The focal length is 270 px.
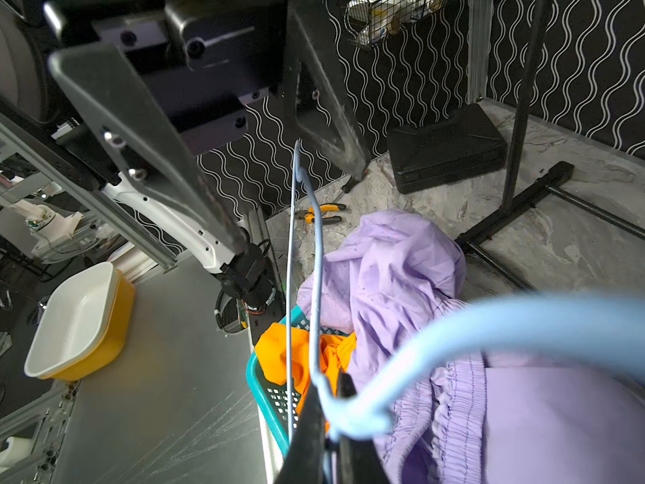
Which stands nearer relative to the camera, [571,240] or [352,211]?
[571,240]

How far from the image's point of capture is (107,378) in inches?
24.30

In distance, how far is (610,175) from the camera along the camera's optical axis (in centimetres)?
48.9

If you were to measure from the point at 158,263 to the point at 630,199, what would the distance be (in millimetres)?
1094

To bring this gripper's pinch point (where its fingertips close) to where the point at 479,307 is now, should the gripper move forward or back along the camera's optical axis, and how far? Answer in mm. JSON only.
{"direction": "back", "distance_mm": 48}

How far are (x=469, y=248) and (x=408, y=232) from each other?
0.872 ft

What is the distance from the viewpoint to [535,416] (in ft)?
0.761

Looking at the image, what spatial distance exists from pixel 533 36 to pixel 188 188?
397 millimetres

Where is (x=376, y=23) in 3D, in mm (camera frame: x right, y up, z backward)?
(104, 387, -502)

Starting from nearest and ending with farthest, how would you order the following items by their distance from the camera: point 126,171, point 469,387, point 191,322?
point 126,171 < point 469,387 < point 191,322

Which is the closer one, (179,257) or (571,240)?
(571,240)

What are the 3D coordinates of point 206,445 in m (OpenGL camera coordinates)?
(-0.188, -0.310, -0.457)

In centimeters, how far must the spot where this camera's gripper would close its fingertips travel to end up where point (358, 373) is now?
25.9

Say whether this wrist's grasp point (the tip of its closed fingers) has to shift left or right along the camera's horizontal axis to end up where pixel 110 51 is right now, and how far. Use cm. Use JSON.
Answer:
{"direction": "left", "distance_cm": 8.5}

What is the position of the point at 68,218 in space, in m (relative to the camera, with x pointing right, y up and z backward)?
(-1.008, 0.089, -1.118)

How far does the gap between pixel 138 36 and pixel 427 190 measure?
0.615 metres

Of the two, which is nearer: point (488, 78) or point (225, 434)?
point (225, 434)

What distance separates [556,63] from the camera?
0.568 meters

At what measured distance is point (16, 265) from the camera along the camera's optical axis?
1.149 m

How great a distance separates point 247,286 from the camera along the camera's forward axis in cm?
50.5

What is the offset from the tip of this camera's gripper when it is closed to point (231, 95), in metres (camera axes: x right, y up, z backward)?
(-0.056, 0.126, -0.057)

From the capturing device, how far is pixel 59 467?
1.724 feet

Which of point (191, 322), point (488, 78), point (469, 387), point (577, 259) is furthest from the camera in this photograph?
point (488, 78)

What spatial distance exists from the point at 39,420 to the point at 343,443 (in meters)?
0.836

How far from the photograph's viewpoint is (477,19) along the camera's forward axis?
26.61 inches

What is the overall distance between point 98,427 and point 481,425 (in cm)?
67.7

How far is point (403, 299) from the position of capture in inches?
11.88
